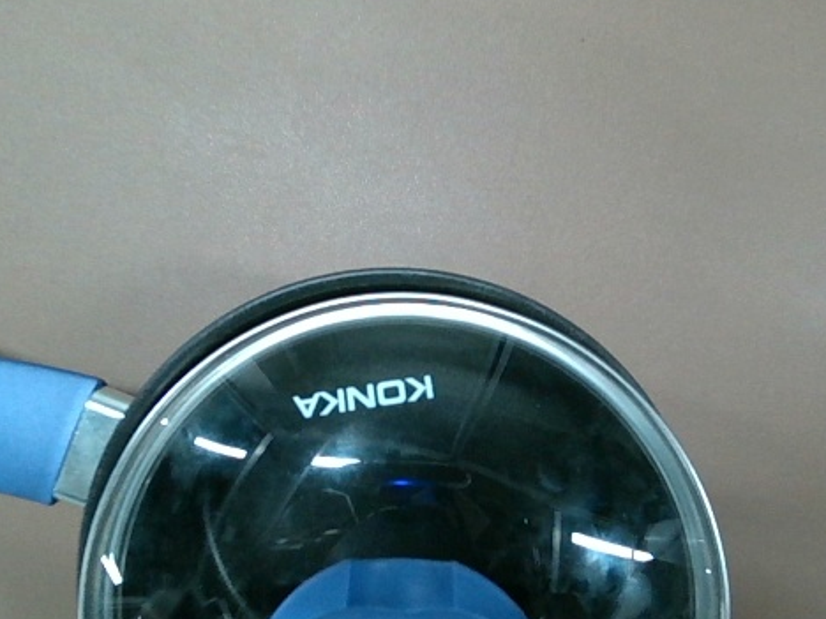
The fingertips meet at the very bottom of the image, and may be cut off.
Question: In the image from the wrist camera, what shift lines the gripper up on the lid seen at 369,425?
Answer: Depth aside, aligning with the lid seen at 369,425 needs a move of 0 millimetres to the left and 44 millimetres up.

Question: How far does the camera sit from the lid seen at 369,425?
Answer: The distance between the lens and the lid seen at 369,425 is 168 millimetres.

